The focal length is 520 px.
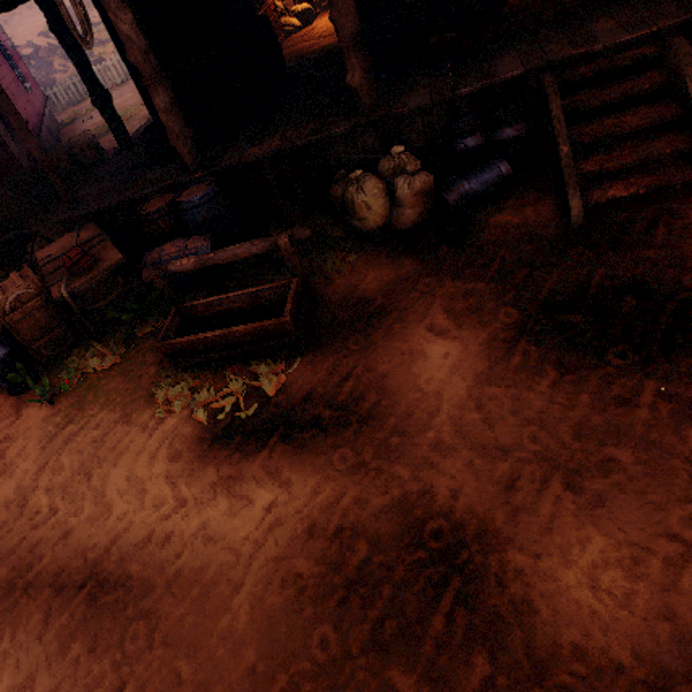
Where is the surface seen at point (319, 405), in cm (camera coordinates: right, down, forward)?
(-25, 54, 461)

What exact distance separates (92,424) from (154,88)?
4227mm

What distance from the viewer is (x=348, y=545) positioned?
3473 millimetres

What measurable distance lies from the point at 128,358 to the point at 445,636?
15.8 ft

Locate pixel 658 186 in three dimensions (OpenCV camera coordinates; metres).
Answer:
(2.86, -1.44, 5.23)

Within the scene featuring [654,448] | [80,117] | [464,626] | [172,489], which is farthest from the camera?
[80,117]

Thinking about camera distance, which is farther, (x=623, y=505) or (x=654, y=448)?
(x=654, y=448)

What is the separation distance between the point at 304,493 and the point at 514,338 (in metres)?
2.20

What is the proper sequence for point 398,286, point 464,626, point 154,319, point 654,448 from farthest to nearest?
point 154,319 → point 398,286 → point 654,448 → point 464,626

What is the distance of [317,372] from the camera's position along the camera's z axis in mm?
4924

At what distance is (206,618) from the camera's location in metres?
3.33

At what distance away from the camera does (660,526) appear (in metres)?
3.06

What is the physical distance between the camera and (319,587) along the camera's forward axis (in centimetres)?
330

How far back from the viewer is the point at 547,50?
6.30 meters

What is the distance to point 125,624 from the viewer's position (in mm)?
3450

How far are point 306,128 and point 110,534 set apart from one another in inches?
216

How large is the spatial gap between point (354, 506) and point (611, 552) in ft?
5.25

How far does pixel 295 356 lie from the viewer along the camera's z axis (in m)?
5.22

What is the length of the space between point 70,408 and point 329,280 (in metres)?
3.34

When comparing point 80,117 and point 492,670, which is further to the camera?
point 80,117

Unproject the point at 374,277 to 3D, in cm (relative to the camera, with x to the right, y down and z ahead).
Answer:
(29, -74, 585)

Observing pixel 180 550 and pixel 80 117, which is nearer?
pixel 180 550

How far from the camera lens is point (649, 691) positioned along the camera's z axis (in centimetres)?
248
